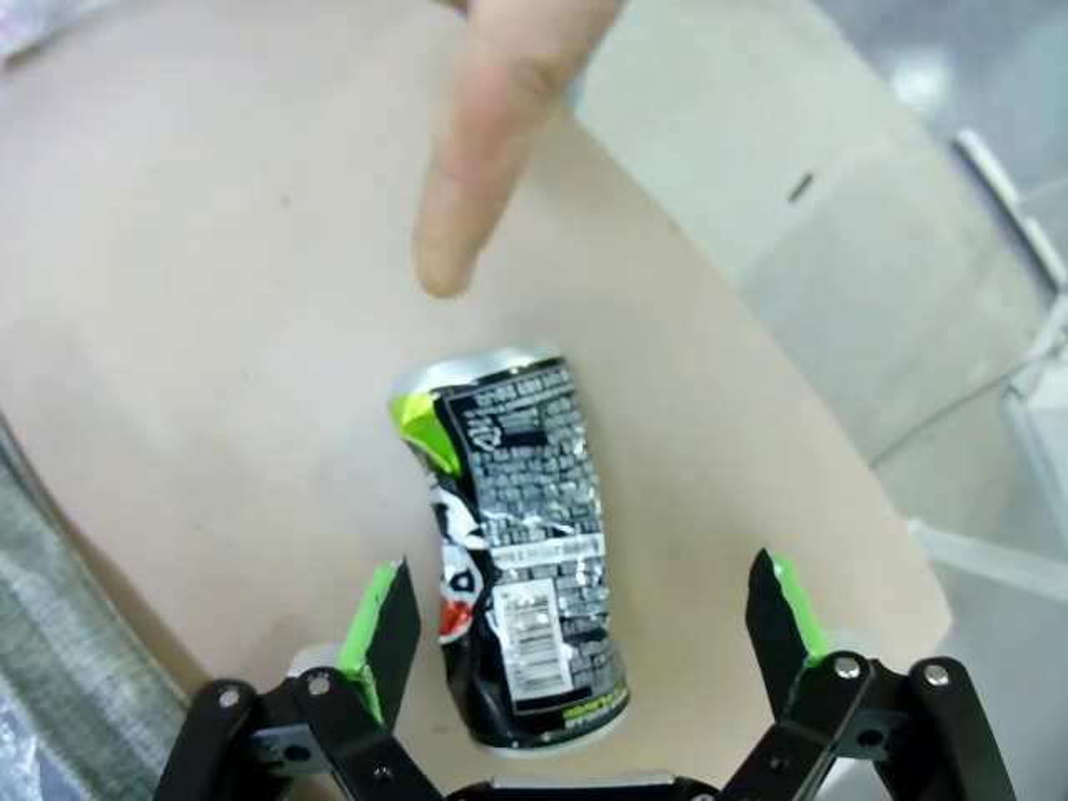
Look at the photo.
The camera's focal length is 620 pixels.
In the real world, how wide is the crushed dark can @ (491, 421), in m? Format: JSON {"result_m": 0.047}
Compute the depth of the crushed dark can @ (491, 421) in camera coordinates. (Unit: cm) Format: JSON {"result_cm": 15.5}
